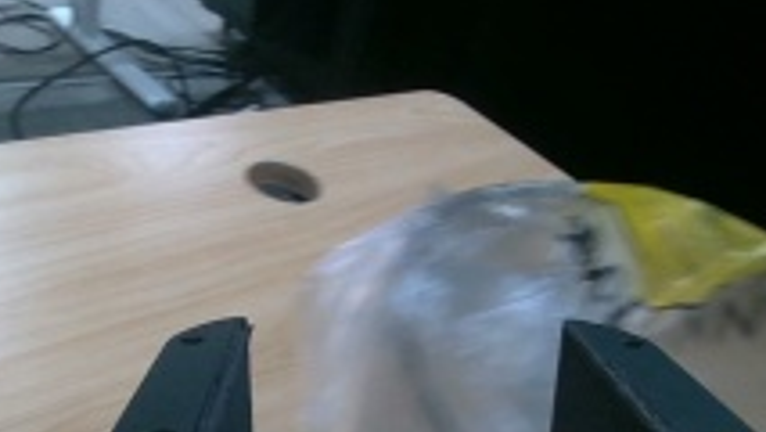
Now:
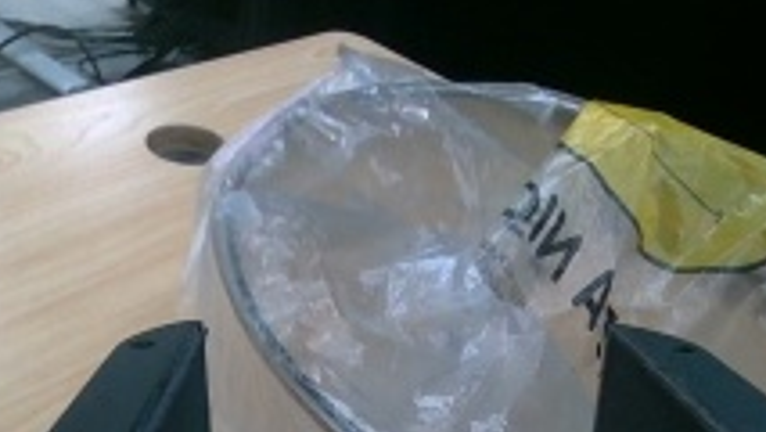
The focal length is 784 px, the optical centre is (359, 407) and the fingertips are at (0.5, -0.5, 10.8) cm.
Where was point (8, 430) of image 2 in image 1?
[100, 430]
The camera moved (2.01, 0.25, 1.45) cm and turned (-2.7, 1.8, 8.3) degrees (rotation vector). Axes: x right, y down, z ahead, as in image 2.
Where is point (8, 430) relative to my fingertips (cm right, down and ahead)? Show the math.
In image 1: (100, 430)
Lens distortion: small
Without the rotation = (100, 430) rotated by (2.7, -1.8, -8.3) degrees = (76, 433)
Shift in x = 76 - 8 = 68 px
Pixels from centre = 76 - 359 = -283 px
Depth = (focal length * move right - pixels from centre * move ahead) / shift = (784 * 2.01 - (-283) * 1.45) / 68 = (1575.84 - (-410.35)) / 68 = 1986.19 / 68 = 29.2 cm
Right of the camera = (x - centre x) * depth / focal length = (8 - 359) * 29.2 / 784 = -13.1 cm
Down from the camera = (y - centre y) * depth / focal length = (430 - 407) * 29.2 / 784 = 0.9 cm
From the fingertips = (right, down, depth) - fingertips = (-13.1, 0.9, 29.2) - (0.5, -0.5, 10.8) = (-13.6, 1.4, 18.4) cm
Between the fingers? no
